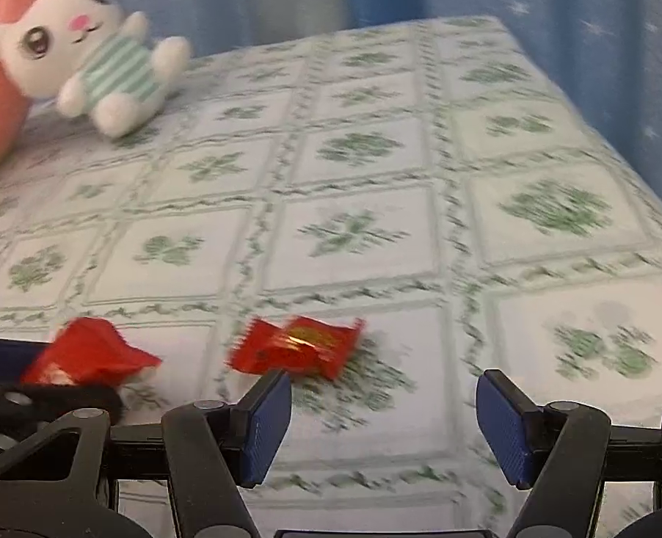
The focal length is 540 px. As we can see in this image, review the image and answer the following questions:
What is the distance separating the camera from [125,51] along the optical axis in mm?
429

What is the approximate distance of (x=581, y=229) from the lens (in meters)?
0.238

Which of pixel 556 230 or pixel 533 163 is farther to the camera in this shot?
pixel 533 163

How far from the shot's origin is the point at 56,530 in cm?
5.6

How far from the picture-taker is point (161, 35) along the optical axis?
0.693m

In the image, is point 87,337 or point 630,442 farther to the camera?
point 87,337

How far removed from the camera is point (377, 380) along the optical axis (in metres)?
0.204

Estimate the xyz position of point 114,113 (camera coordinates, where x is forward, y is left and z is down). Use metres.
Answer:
(0.413, 0.180, -0.125)

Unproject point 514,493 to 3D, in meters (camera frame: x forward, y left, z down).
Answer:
(0.156, -0.056, 0.072)

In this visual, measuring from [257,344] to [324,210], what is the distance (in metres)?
0.101

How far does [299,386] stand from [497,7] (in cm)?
52.7

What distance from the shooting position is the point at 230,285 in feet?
0.857

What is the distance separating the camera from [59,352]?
178 millimetres

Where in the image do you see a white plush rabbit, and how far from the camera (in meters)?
(91, 58), 0.411 meters

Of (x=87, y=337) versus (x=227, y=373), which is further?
(x=227, y=373)

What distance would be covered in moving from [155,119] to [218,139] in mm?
107

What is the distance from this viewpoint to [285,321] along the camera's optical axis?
0.236 m
